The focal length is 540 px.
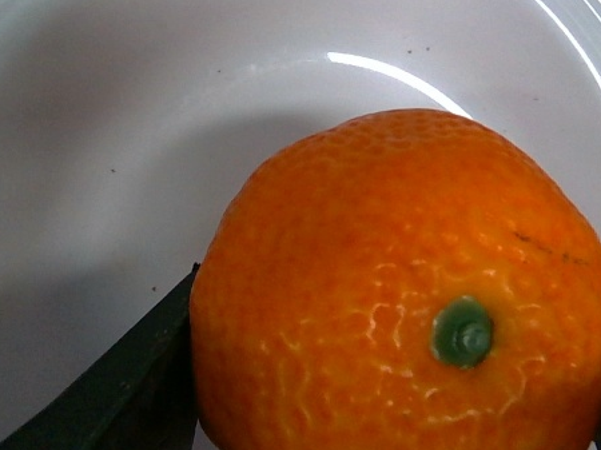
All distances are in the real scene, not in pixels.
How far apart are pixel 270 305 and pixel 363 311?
0.012 m

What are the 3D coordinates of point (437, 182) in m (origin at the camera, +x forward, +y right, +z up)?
(0.069, 0.018, 0.006)

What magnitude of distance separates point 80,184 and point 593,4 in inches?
5.00

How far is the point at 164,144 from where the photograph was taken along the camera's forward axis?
11.6 centimetres

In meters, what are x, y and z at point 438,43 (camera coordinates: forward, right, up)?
(0.131, 0.035, 0.046)

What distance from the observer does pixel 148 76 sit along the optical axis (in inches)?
4.45

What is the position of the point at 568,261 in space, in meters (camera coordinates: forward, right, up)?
(0.069, 0.036, -0.005)

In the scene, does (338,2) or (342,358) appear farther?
(338,2)

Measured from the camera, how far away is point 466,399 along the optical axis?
64 millimetres

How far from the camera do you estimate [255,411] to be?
0.224 feet

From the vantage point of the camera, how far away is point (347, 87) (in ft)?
0.427

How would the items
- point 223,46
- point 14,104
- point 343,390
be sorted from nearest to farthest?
point 343,390
point 14,104
point 223,46

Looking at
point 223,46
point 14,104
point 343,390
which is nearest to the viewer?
point 343,390

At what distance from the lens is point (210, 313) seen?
0.248 feet

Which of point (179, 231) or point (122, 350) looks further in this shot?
point (179, 231)

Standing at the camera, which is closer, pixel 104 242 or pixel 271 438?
pixel 271 438

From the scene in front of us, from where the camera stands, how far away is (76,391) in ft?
0.233

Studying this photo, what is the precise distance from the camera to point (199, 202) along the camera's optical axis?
118 mm

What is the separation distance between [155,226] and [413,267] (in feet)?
0.222

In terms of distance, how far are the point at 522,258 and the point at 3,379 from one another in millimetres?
89

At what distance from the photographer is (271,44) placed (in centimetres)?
12.2

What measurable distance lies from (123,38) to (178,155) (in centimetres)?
2.6

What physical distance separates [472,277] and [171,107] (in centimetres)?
7.8
